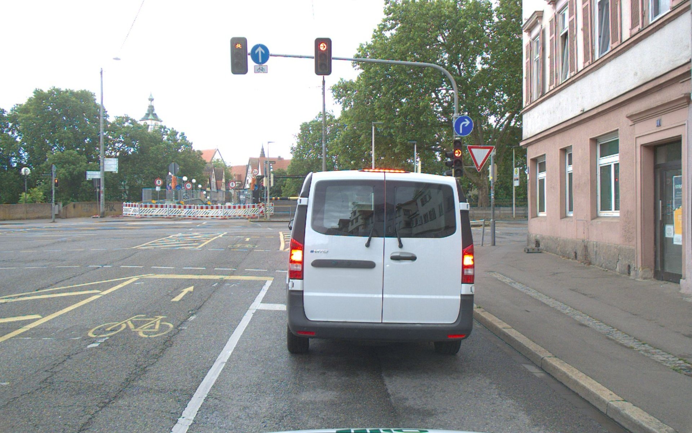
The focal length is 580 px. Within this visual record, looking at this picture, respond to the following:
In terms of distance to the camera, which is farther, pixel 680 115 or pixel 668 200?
pixel 668 200

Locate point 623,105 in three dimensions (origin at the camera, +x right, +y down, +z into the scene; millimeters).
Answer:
(5715, -2140, 12227)

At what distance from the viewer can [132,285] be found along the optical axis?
10625 millimetres

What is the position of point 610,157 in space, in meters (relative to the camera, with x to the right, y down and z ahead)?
(6.00, -1.23, 13.50)

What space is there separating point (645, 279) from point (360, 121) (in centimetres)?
3597

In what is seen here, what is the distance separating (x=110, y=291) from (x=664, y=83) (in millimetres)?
10373

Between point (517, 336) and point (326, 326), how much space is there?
2624 millimetres

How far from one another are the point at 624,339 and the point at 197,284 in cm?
738

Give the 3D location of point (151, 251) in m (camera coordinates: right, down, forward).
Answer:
(-5.75, 1.06, 16.76)

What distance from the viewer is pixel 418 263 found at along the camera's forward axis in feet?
17.9

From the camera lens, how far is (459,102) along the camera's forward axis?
5236cm

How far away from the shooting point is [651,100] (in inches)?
437

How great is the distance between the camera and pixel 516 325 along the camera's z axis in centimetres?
734

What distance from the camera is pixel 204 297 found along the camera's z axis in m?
9.59

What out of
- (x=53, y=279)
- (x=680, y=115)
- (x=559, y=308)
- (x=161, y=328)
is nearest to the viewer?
(x=161, y=328)

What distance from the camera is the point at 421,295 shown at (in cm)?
544

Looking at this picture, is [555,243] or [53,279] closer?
[53,279]

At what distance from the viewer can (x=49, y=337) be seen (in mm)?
6774

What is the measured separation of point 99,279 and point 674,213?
1100cm

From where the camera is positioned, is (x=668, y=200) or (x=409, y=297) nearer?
(x=409, y=297)

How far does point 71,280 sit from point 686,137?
11.4 m

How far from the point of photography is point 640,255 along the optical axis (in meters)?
11.5

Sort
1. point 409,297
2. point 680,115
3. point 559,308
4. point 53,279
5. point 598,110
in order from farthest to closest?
point 598,110
point 53,279
point 680,115
point 559,308
point 409,297
